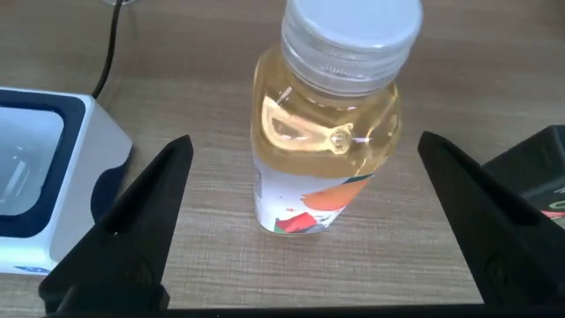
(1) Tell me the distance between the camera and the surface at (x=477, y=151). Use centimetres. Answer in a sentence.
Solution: I'd estimate 25.6 centimeters.
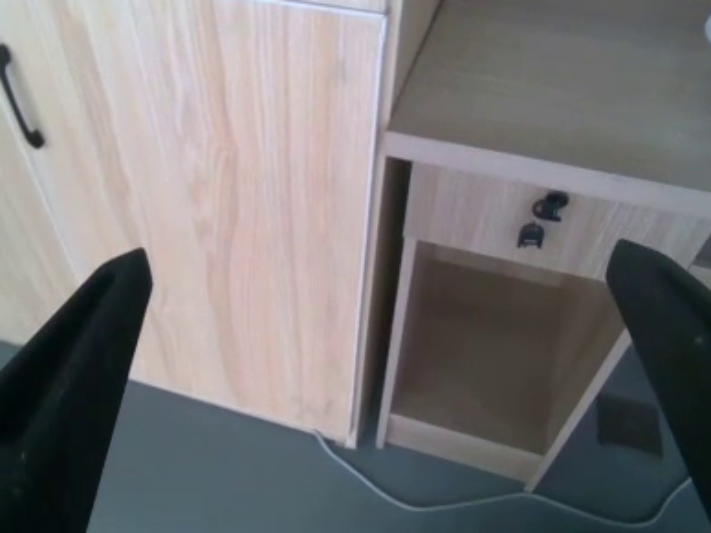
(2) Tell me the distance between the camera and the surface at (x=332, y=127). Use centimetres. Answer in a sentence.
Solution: I'd estimate 56.1 centimeters.
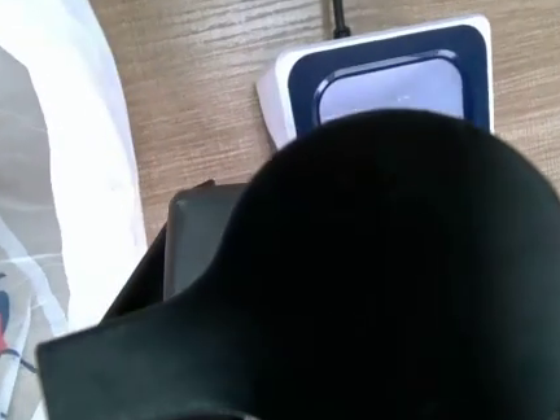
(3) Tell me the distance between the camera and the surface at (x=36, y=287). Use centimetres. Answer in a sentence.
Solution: I'd estimate 22.9 centimeters.
